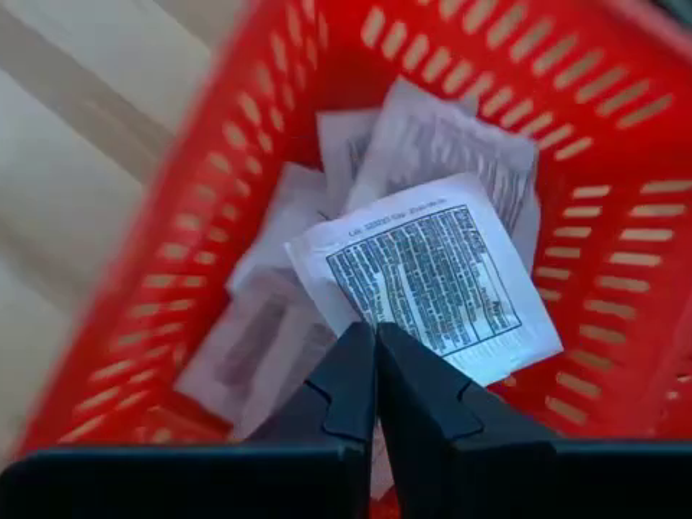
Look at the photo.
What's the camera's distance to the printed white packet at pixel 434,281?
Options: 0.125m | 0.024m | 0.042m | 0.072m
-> 0.125m
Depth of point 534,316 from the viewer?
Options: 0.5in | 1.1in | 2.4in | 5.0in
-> 5.0in
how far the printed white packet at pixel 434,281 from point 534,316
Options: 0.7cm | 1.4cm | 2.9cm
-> 2.9cm
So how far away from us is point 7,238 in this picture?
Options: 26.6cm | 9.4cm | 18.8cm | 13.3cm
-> 13.3cm
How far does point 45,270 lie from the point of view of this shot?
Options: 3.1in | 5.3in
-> 5.3in
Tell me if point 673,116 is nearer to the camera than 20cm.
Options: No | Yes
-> Yes
